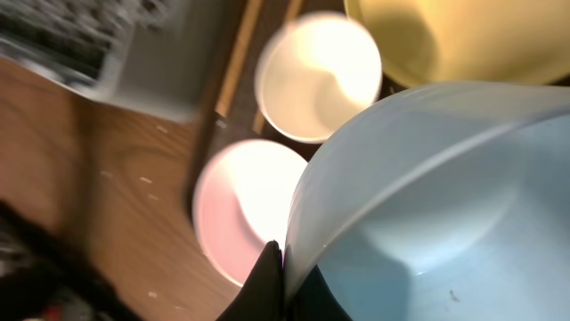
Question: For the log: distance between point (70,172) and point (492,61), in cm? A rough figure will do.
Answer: 49 cm.

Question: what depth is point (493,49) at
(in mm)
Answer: 206 mm.

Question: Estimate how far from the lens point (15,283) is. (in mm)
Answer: 340 mm.

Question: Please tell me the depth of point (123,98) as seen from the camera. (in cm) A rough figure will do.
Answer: 24 cm.

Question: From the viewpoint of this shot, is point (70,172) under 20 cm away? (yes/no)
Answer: No.

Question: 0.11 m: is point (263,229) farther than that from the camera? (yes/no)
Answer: Yes.

